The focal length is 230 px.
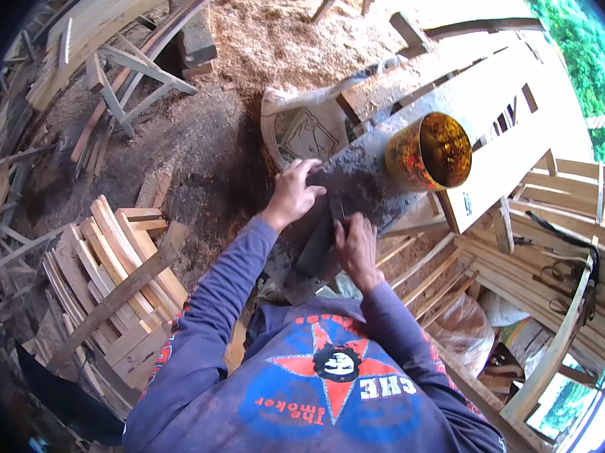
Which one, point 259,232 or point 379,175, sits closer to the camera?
point 259,232

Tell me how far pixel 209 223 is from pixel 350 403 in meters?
1.269

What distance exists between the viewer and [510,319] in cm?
119.3

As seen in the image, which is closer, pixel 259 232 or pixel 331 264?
pixel 259 232

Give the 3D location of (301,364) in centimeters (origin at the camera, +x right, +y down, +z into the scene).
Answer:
(-0.3, 19.4, 28.6)

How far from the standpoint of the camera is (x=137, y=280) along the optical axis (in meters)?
0.688

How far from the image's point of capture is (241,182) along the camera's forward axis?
1.323m

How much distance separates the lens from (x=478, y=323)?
1334 mm

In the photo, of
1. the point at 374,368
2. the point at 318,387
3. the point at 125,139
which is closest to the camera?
the point at 318,387

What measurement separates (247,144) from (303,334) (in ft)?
4.016

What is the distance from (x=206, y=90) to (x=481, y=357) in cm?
285.1

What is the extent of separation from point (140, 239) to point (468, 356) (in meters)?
2.291

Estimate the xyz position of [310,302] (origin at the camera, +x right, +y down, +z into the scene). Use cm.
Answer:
(1.6, 17.0, 50.2)

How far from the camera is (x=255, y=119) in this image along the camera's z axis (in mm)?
1271

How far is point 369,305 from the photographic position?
0.401 meters

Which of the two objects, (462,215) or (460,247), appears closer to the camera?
(462,215)

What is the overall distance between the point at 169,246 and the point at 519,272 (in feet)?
5.989

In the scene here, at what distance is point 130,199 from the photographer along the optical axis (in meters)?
1.164

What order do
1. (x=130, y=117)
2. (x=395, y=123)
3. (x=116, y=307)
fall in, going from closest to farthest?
(x=395, y=123) < (x=116, y=307) < (x=130, y=117)

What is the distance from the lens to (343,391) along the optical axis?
232mm

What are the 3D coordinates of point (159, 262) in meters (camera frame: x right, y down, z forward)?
(-0.508, 0.126, 0.703)

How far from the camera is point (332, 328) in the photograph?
1.265 feet

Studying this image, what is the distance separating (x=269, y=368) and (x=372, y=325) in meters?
0.223
